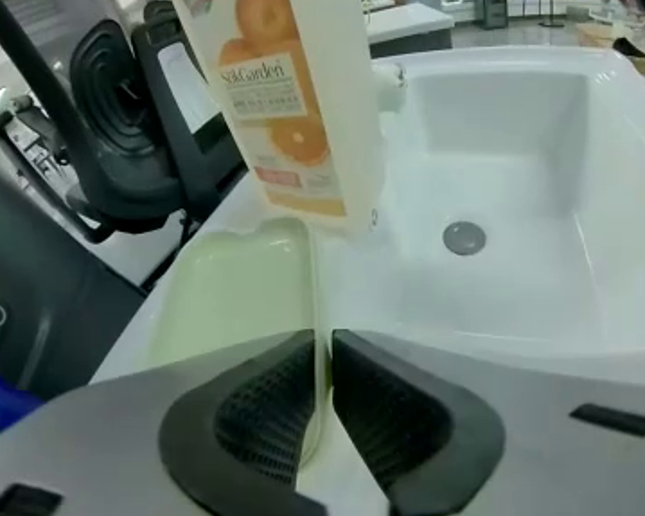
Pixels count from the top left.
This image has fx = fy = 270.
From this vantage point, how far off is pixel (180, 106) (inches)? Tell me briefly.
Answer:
Estimated at 16.2 in.
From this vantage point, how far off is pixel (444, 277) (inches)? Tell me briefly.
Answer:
Estimated at 13.2 in.
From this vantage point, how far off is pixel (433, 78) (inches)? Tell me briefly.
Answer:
Estimated at 13.6 in.
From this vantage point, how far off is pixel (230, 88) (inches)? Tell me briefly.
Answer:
Estimated at 5.5 in.
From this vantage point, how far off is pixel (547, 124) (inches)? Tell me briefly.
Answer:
Estimated at 12.5 in.
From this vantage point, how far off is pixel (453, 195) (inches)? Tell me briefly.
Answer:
Estimated at 15.5 in.
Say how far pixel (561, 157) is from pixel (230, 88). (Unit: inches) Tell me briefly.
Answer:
Somewhere around 18.5 in.
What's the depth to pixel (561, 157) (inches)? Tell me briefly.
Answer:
Around 12.7 in.
